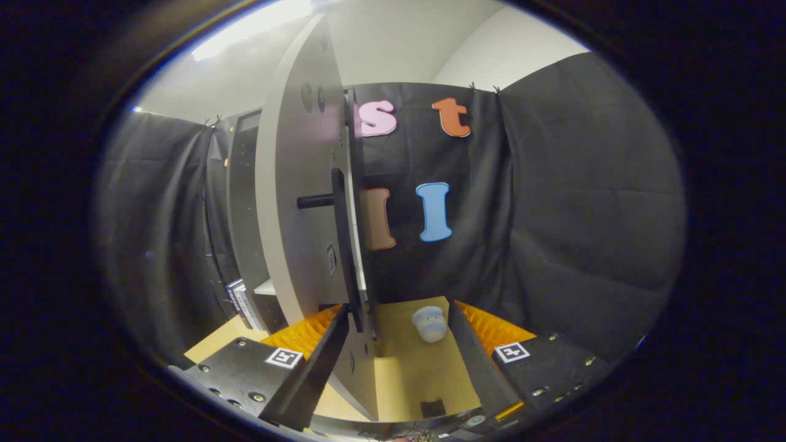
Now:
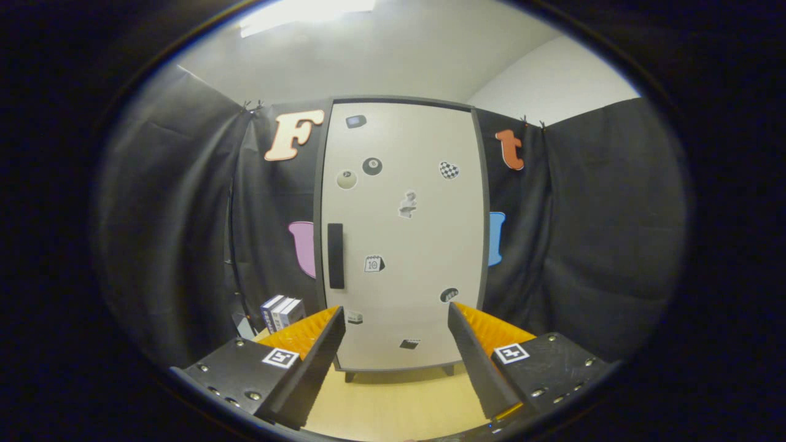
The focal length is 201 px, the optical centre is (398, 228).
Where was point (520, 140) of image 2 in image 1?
[465, 106]
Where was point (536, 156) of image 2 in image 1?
[487, 121]
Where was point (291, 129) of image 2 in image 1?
hidden
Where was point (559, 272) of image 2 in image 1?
[527, 247]
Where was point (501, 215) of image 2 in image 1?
[443, 185]
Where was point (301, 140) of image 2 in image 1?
hidden
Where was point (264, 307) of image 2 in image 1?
[228, 286]
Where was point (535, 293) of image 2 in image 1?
[505, 271]
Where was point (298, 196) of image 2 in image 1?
hidden
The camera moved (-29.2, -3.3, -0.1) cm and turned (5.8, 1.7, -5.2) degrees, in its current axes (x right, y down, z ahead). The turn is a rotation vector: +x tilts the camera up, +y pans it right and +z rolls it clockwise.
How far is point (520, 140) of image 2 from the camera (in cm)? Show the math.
Same point in image 1: (465, 106)
Lens distortion: too large to triangulate
Depth ≈ 82.5 cm
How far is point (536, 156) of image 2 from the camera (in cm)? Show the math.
Same point in image 1: (487, 121)
Lens distortion: too large to triangulate
Depth ≈ 84.5 cm
